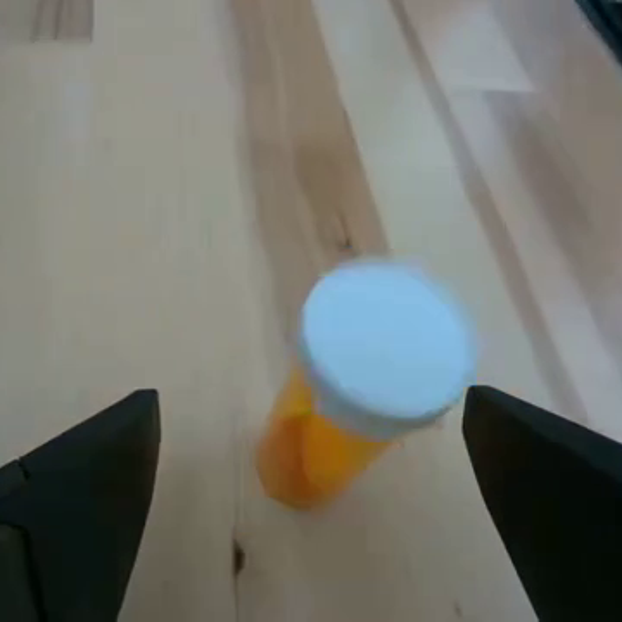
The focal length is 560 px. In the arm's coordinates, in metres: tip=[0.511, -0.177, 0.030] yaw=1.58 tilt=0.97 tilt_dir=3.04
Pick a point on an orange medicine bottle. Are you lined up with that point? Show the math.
Orange medicine bottle: pixel (355, 401)
Going straight down, the gripper lands at: (312, 414)
Gap right in the picture ≈ -0.002 m
Gap up in the picture ≈ -0.013 m (measured in the arm's xy plane; from this camera angle, the point appears above the landing spot)
Picture right, in the arm's axes = (cos(yaw), sin(yaw)) = (cos(1.58), sin(1.58)) = (-0.009, 1.000)
Picture up, in the arm's axes = (-sin(yaw), cos(yaw)) = (-1.000, -0.009)
Move = gap right × picture right + gap up × picture up = -0.002 × (-0.009, 1.000) + (-0.013) × (-1.000, -0.009) = (0.013, -0.002) m
Target = tip + move = (0.511, -0.177) + (0.013, -0.002) = (0.524, -0.179) m
Length of the move = √(0.013² + (-0.002)²) = 0.013 m
Lined up (within 0.02 m)? 0.013 < 0.02, so yes
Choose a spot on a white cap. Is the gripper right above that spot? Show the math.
White cap: pixel (389, 339)
Going straight down, the gripper lands at: (312, 414)
Gap right in the picture ≈ 0.003 m
Gap up in the picture ≈ -0.004 m
Picture right, in the arm's axes = (cos(yaw), sin(yaw)) = (cos(1.58), sin(1.58)) = (-0.009, 1.000)
Picture up, in the arm's axes = (-sin(yaw), cos(yaw)) = (-1.000, -0.009)
Move = gap right × picture right + gap up × picture up = 0.003 × (-0.009, 1.000) + (-0.004) × (-1.000, -0.009) = (0.004, 0.003) m
Target = tip + move = (0.511, -0.177) + (0.004, 0.003) = (0.515, -0.174) m
Length of the move = √(0.004² + 0.003²) = 0.005 m
Lined up (within 0.02 m)? 0.005 < 0.02, so yes
